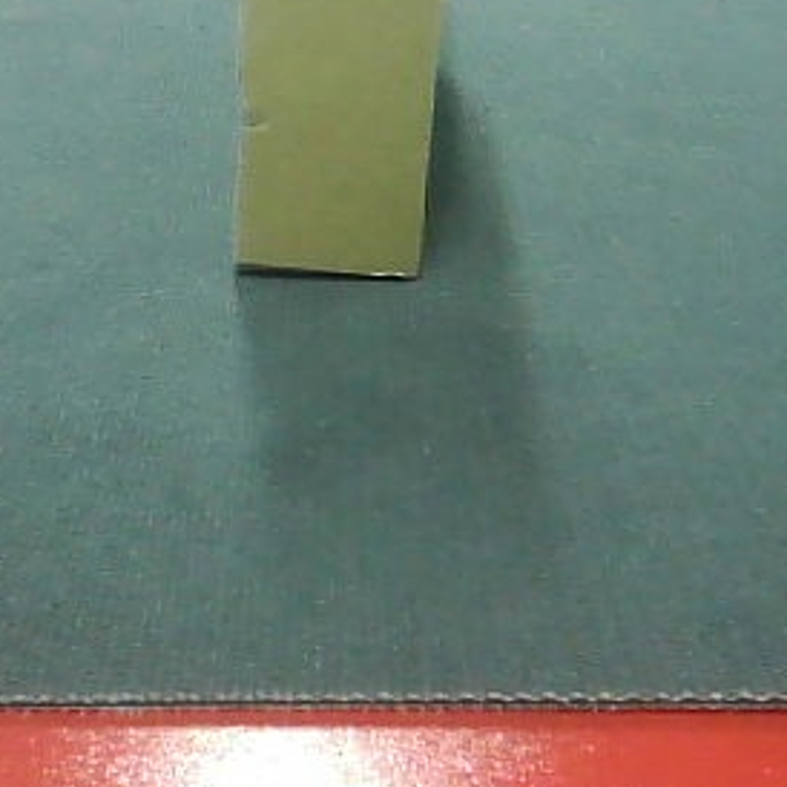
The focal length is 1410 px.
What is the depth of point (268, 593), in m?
0.29
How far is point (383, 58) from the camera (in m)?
0.38
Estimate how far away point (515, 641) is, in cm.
27.4
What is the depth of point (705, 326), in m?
0.39
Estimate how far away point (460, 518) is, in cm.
31.0
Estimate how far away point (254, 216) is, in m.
0.40
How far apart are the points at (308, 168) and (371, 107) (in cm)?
2.5
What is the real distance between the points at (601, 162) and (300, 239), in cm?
14.8
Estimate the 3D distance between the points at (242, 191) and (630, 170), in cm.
16.3
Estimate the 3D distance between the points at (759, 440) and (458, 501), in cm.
7.8
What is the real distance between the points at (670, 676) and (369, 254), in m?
0.17
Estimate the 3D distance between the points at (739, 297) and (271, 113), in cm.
14.4
